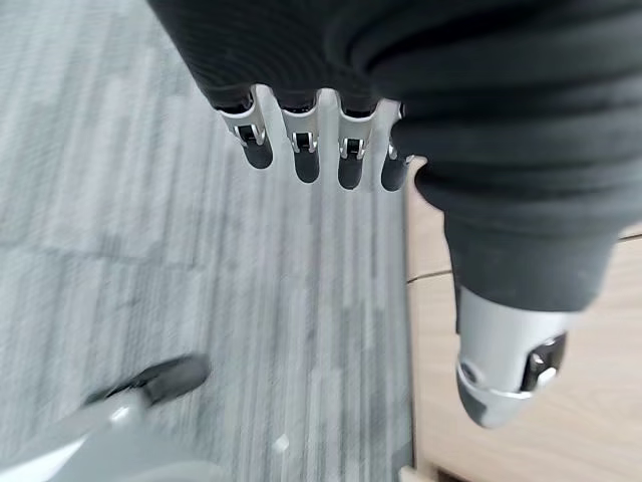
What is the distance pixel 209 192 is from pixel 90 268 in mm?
240

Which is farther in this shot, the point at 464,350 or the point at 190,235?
the point at 190,235

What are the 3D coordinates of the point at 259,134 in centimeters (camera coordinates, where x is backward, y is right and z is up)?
(-14.8, -3.3, 5.8)

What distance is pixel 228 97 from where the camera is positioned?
0.334 feet

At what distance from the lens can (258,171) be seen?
0.683 m

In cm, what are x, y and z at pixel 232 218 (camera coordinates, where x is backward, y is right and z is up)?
(-63.8, -19.8, 8.0)

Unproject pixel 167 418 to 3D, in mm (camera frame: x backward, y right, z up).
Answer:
(-523, -271, -268)

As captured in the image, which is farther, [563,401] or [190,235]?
[190,235]

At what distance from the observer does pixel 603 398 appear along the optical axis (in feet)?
1.421

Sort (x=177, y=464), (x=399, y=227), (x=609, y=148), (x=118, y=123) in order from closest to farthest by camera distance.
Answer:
(x=609, y=148) < (x=177, y=464) < (x=118, y=123) < (x=399, y=227)

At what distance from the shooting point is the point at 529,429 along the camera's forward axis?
0.513 metres

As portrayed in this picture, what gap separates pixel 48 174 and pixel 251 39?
25.42 inches

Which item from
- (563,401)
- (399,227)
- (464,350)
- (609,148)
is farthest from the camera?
(399,227)

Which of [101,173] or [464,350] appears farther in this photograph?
[101,173]

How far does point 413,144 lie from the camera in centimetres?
6.2

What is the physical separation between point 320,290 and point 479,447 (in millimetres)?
428

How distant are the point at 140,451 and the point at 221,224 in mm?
425

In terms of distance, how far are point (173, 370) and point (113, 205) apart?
30.5cm

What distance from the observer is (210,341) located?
1.888 ft

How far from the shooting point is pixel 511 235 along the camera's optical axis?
0.181 ft

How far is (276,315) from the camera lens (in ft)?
2.103

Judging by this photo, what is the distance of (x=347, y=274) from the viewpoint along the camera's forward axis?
2.420 feet

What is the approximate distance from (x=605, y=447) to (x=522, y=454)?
0.424ft
